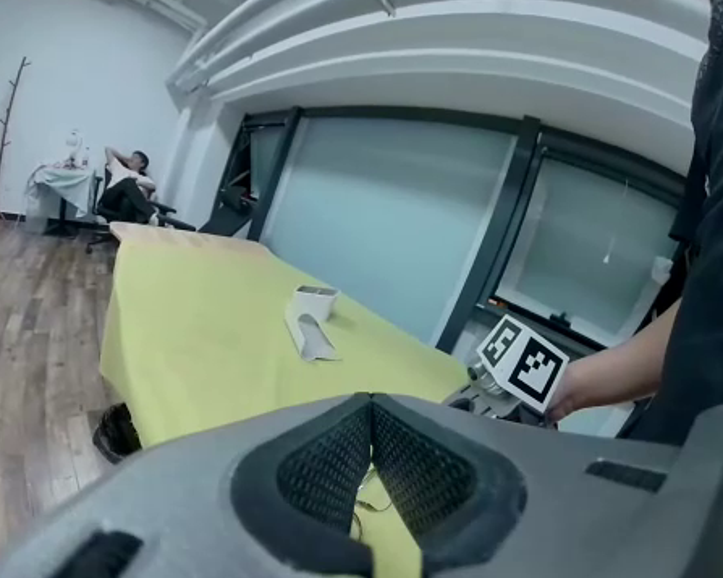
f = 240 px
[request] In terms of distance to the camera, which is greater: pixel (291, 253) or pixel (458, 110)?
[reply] pixel (291, 253)
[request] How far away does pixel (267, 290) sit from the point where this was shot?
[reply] 77cm
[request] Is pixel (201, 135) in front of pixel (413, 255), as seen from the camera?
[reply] no
